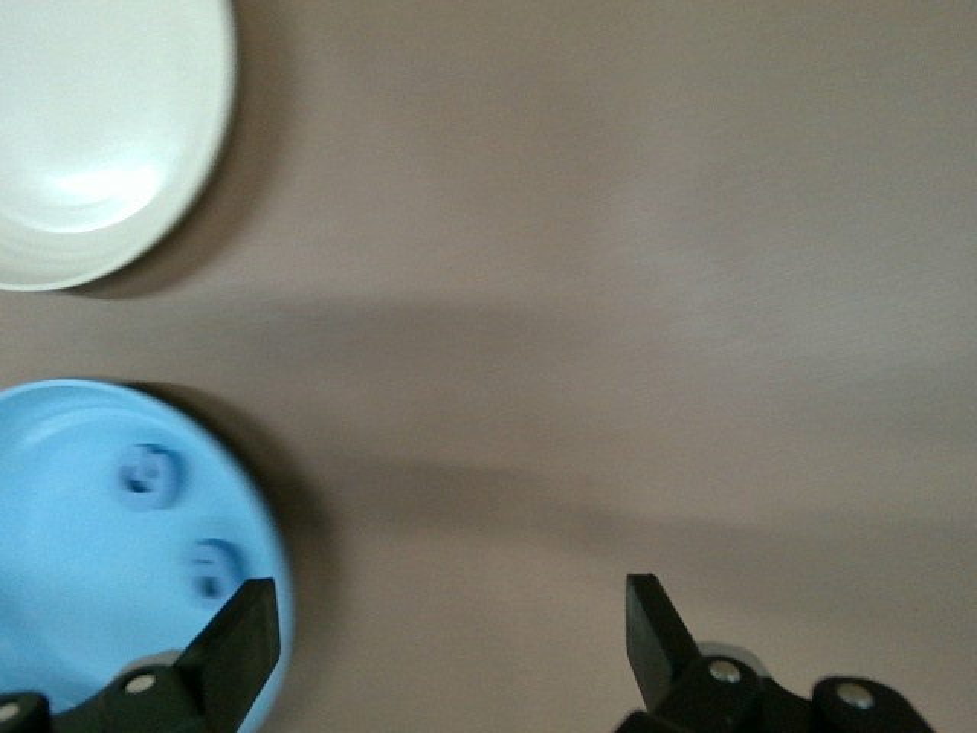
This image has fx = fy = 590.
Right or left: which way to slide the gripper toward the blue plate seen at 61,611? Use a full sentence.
Aligning the TCP with the blue plate seen at 61,611 requires a shift to the left.
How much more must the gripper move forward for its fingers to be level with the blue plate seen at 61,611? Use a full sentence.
Along the tool axis, the blue plate seen at 61,611 sits beyond the tool tip by 12.6 cm.
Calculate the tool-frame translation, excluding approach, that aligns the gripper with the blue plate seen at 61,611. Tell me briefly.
Go 20.6 cm left and 7.8 cm down.
